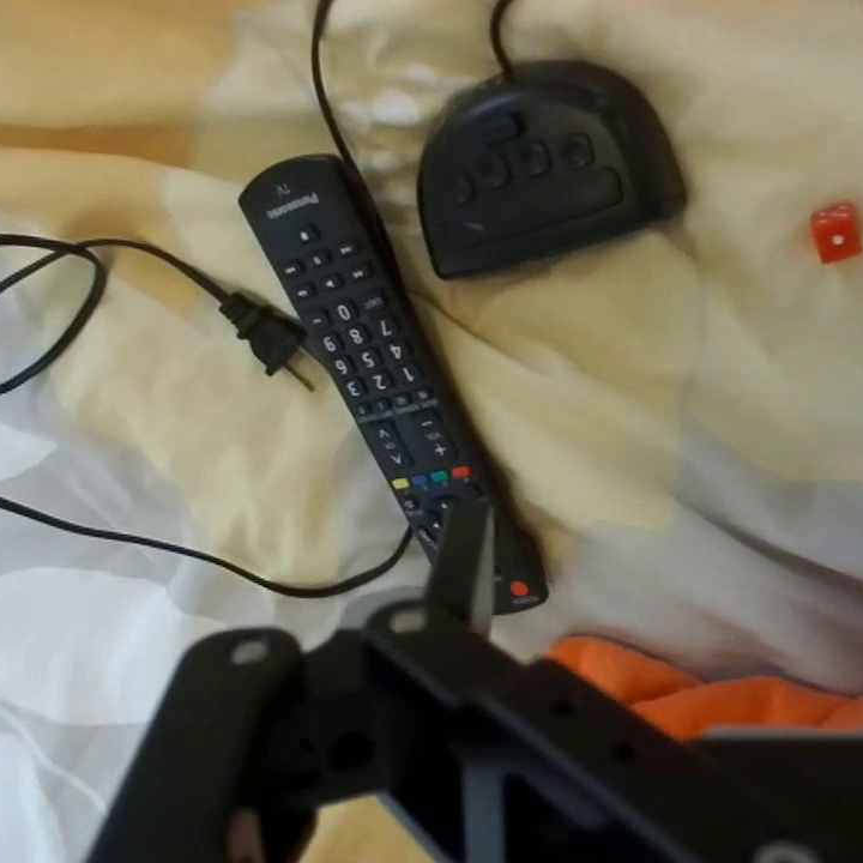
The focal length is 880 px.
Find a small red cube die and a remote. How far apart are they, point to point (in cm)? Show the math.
Small red cube die: pixel (833, 219), depth ≈ 31.8 cm
Remote: pixel (306, 205), depth ≈ 33.2 cm
Offset across the image ≈ 19.5 cm
Depth offset = 33.2 - 31.8 = 1.4 cm
Straight-line distance = √(offset across the image² + depth offset²) = √(19.5² + 1.4²) = 19.6 cm
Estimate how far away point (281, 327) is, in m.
0.378
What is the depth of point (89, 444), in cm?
41.7
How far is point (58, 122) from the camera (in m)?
0.360
